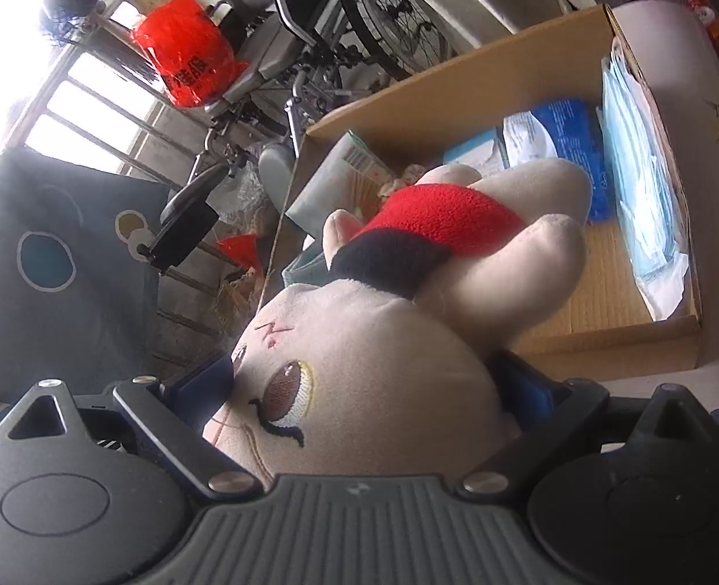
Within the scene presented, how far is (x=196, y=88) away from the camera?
3.395ft

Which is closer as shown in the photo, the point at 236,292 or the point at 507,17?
the point at 507,17

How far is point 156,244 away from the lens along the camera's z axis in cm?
100.7

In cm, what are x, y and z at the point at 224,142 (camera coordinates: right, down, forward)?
(-42.1, -46.0, 124.1)

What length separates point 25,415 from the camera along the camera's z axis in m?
0.070

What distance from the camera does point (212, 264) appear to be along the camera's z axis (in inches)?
67.32

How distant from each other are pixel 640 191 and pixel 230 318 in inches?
50.14

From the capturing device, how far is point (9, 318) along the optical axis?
1082 mm

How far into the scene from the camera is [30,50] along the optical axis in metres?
1.130

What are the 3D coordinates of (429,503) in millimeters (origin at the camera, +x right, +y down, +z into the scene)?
(10, 31, 58)

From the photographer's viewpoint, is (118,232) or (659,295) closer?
(659,295)

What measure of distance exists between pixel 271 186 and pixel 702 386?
926 millimetres

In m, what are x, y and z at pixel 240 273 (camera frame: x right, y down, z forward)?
(-0.475, -0.074, 1.688)

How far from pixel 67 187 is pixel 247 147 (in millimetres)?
671

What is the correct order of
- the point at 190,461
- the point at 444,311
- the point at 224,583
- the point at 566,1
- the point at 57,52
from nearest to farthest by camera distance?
the point at 224,583 < the point at 190,461 < the point at 444,311 < the point at 566,1 < the point at 57,52

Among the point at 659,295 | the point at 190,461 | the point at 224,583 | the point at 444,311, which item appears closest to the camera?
the point at 224,583

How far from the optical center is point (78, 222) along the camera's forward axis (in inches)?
49.59

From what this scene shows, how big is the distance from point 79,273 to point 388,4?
51.88 inches

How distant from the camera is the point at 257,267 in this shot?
1334 millimetres

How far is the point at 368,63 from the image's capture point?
1032 mm

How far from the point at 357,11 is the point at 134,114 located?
0.996 m

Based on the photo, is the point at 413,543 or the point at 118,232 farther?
the point at 118,232

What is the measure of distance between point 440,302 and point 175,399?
0.247 feet
